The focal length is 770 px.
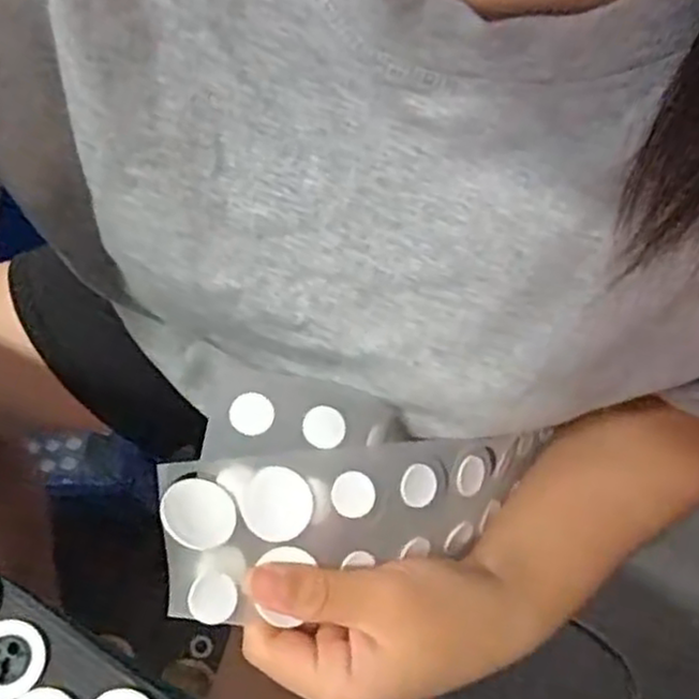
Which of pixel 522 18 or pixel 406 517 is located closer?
pixel 522 18

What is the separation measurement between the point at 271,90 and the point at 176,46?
3.5 centimetres

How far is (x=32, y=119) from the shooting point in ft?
0.973

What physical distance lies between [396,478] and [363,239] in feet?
0.329

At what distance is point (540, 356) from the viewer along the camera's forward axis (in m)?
0.286

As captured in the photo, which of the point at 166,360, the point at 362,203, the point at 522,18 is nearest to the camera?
the point at 522,18

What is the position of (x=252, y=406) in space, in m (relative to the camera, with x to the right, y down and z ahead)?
(-0.040, 0.023, 0.312)

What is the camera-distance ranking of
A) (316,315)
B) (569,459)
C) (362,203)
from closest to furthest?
(362,203) → (316,315) → (569,459)

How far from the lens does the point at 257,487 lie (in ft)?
0.965

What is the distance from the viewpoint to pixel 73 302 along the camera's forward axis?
2.105 ft

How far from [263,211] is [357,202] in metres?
0.037

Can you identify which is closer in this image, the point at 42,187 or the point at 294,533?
the point at 294,533

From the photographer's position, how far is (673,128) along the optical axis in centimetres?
21.7

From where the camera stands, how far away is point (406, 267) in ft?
0.939

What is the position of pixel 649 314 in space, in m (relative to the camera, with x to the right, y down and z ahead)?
(0.102, -0.012, 0.263)

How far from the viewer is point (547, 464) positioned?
372 mm

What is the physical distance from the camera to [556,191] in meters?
0.255

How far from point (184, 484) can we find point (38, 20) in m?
0.173

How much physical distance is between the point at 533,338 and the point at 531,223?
43mm

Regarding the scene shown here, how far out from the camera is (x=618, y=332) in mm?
274

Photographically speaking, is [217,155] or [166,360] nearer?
[217,155]

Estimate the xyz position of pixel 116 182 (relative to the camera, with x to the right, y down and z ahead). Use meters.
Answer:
(-0.087, -0.062, 0.284)

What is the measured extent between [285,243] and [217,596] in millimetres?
132
